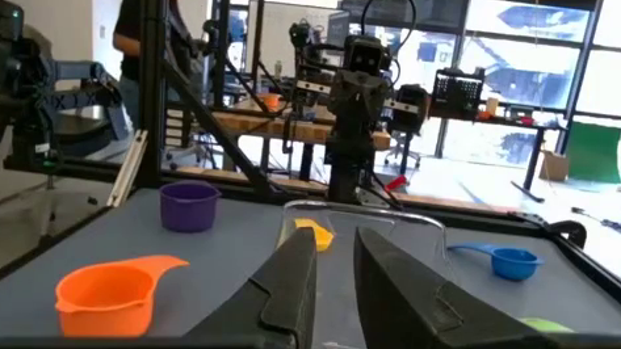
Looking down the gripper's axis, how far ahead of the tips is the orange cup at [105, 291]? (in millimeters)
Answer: 222 millimeters
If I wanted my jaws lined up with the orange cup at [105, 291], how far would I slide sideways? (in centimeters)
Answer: Left 18.6 centimeters
